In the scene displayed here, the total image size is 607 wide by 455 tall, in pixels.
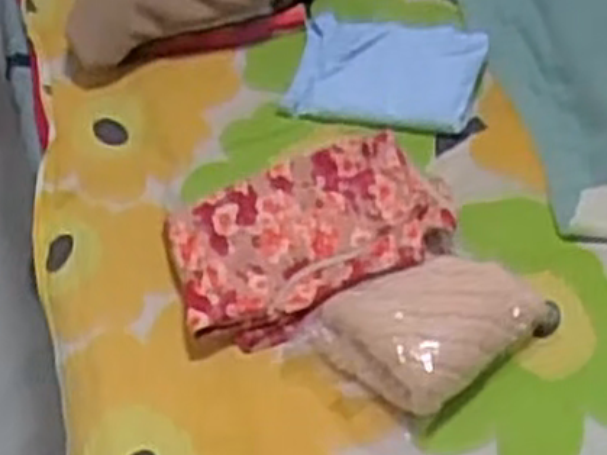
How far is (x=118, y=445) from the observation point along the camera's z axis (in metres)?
1.158

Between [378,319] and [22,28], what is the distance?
0.821 meters

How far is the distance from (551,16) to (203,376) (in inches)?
23.32

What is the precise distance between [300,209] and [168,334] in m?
0.198

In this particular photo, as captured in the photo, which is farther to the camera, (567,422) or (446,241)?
(446,241)

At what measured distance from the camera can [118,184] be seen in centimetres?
137.8

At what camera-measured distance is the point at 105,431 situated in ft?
3.883

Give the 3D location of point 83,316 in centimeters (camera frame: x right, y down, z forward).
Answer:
(-24.3, 9.9, 128.9)

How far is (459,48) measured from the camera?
137.5 centimetres

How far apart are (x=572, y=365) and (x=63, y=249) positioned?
0.609 metres

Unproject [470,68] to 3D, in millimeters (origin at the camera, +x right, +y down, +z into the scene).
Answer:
(194, -184, 1335)

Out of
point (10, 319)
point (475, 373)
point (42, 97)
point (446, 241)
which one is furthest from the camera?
point (10, 319)

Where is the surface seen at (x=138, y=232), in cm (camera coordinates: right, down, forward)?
(-18.6, 0.6, 131.6)

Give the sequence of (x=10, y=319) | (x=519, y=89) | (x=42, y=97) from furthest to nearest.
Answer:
(x=10, y=319)
(x=42, y=97)
(x=519, y=89)

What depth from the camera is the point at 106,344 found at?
1.260m

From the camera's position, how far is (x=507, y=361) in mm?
1104

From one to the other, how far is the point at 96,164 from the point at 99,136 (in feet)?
0.346

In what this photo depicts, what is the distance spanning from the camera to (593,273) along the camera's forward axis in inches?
46.02

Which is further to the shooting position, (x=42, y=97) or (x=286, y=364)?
(x=42, y=97)

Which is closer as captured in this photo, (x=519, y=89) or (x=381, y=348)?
(x=381, y=348)

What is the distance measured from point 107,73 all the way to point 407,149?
422mm

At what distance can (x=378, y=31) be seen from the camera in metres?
1.449

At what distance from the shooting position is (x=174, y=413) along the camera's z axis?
1177mm
